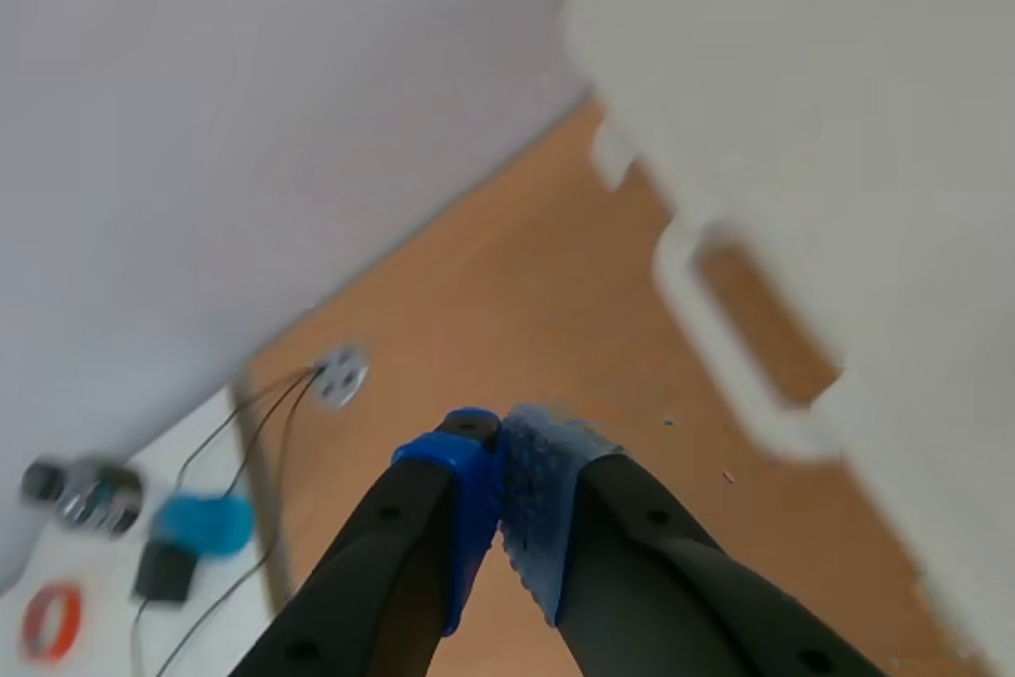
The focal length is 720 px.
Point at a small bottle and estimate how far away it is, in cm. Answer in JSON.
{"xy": [92, 495], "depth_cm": 60.1}
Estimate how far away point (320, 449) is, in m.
0.735
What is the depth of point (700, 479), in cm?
52.5
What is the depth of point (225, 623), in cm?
71.2
